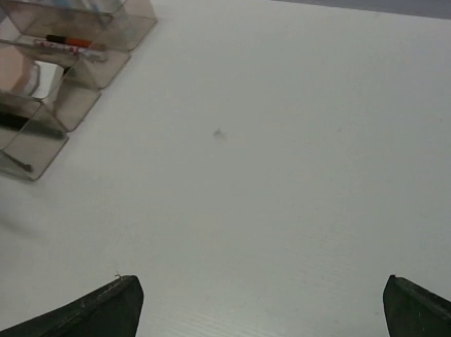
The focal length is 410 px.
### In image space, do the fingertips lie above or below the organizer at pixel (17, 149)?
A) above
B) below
B

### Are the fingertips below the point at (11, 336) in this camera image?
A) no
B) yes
A

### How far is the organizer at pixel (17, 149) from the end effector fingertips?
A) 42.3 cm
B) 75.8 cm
A

